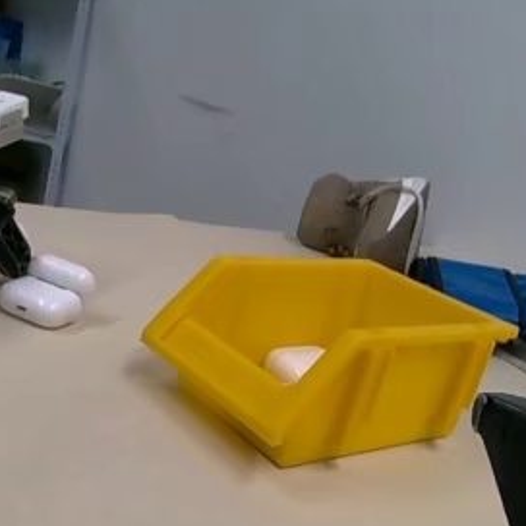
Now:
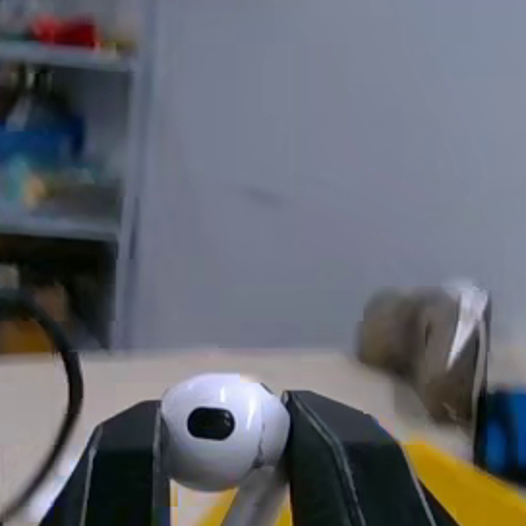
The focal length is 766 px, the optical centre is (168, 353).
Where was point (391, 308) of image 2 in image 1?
[335, 188]
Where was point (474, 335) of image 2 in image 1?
[414, 208]
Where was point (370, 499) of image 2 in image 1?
on the gripper
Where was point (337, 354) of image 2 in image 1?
[278, 236]
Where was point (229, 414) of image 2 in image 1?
moved
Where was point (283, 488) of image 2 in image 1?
on the gripper
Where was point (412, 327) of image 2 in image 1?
[353, 206]
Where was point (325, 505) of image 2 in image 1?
on the gripper
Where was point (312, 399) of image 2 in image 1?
on the gripper
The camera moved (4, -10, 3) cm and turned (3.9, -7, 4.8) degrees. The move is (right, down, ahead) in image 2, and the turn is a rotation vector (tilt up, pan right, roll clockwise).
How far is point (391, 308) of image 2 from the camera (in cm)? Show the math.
Same point in image 1: (335, 188)
Lens distortion: small
With the camera's turn undone = (335, 188) rotated by (-3.9, 7, -4.8) degrees = (420, 220)
Disparity in y = 220 − 308 = -88 px
Pixels from centre = 220 − 353 = -133 px
Depth = (focal length × move down − pixels from centre × move ahead) / disparity = (766 × (-10) − (-133) × 3) / (-88) = (-7660 − (-399)) / (-88) = -7261 / (-88) = 82.5 cm
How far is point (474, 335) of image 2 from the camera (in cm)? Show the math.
Same point in image 1: (414, 208)
Lens distortion: small
With the camera's turn undone = (414, 208) rotated by (-3.9, 7, -4.8) degrees = (507, 231)
Disparity in y = 231 − 335 = -104 px
Pixels from centre = 231 − 353 = -122 px
Depth = (focal length × move down − pixels from centre × move ahead) / disparity = (766 × (-10) − (-122) × 3) / (-104) = (-7660 − (-366)) / (-104) = -7294 / (-104) = 70.1 cm
